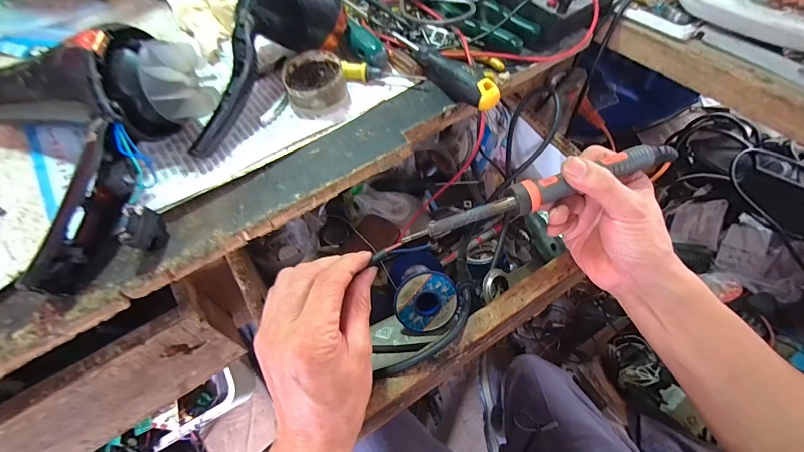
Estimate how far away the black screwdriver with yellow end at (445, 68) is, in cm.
36.0
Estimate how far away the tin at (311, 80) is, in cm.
34.9
